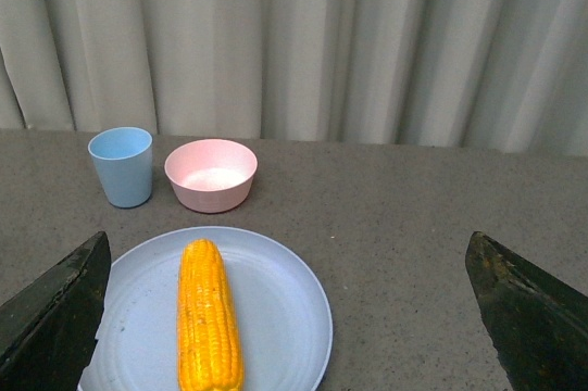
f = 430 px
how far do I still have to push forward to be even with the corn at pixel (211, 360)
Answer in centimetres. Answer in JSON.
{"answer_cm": 12.4}
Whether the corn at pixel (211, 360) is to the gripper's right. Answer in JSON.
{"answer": false}
